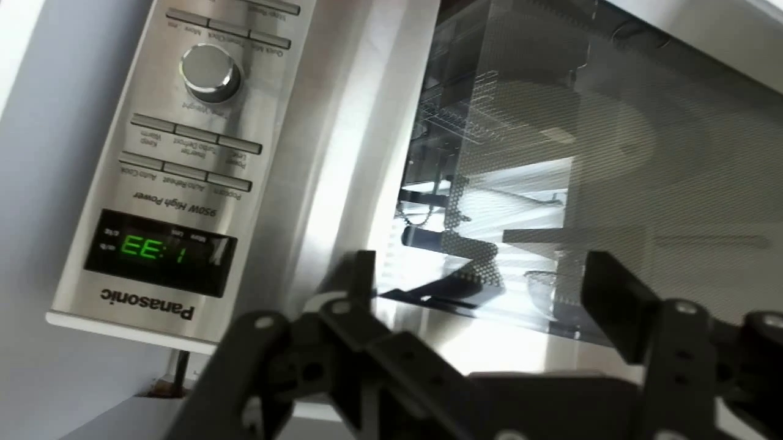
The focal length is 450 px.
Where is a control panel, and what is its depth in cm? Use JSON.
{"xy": [166, 153], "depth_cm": 23.2}
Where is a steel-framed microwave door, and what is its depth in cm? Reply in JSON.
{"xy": [342, 123], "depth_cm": 24.6}
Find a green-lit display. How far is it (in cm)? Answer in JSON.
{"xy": [159, 252], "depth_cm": 22.6}
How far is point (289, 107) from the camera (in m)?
0.243
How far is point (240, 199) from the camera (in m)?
0.234
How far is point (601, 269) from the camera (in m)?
0.151
